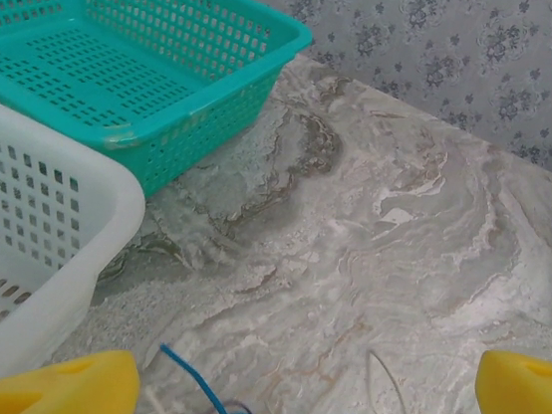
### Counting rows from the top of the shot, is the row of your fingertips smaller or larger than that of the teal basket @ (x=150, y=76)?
larger

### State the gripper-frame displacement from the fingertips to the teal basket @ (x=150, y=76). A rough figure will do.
left by 18 centimetres, up by 4 centimetres, forward by 41 centimetres

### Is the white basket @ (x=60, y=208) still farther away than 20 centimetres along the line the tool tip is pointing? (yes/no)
no

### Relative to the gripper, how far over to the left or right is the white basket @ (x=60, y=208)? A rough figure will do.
left by 14 centimetres

